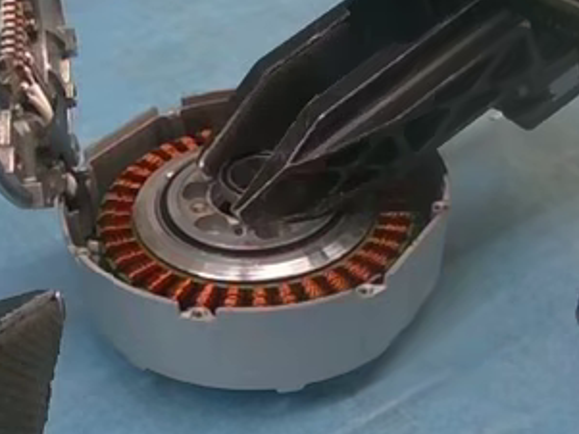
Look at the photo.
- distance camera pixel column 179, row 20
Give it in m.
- Around 0.346 m.
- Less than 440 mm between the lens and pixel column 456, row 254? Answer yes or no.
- Yes
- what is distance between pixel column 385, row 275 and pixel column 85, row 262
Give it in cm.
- Somewhere around 6.7 cm.
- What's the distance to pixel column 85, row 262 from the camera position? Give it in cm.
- I'd say 16.6 cm.
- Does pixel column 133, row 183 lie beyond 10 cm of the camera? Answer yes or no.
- Yes
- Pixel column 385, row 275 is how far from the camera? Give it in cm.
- Pixel column 385, row 275 sits about 17.2 cm away.
